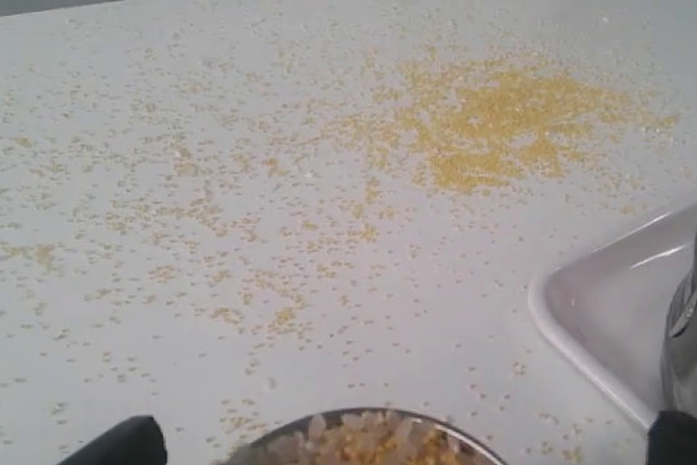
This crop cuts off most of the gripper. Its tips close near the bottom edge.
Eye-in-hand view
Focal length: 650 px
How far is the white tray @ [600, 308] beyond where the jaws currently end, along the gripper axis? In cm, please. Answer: About 14.1 cm
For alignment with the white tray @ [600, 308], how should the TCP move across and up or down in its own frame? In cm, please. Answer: 8.0 cm to the right and 2.8 cm down
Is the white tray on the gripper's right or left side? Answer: Right
